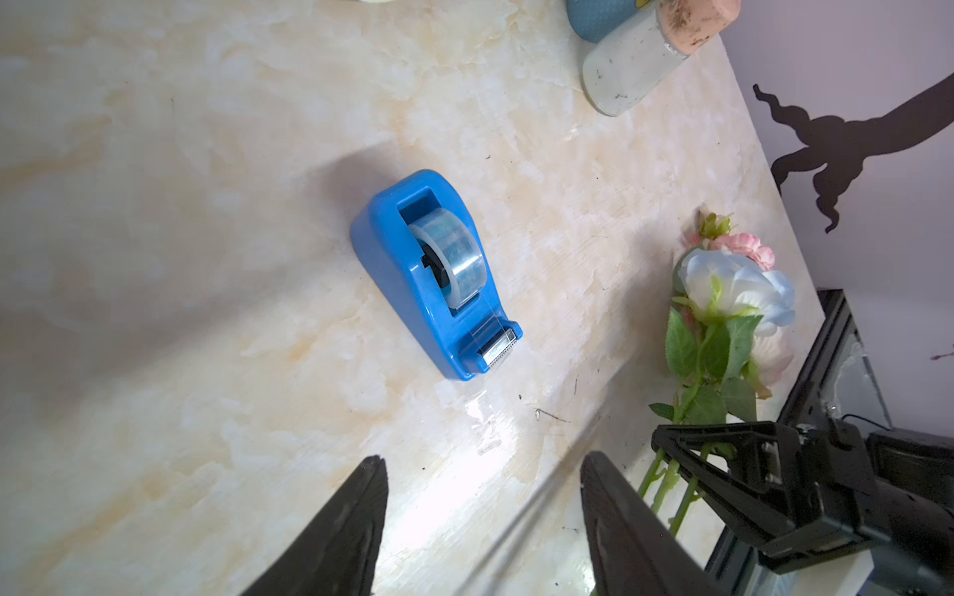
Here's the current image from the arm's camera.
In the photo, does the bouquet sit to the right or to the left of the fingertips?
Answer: right
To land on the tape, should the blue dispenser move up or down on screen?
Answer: up
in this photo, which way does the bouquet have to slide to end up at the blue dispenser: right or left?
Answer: left
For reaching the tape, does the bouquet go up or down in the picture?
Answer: up
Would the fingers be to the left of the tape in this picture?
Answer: nope
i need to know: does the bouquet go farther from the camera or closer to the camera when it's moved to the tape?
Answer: closer
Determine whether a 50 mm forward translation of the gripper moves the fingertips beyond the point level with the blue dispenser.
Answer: nope
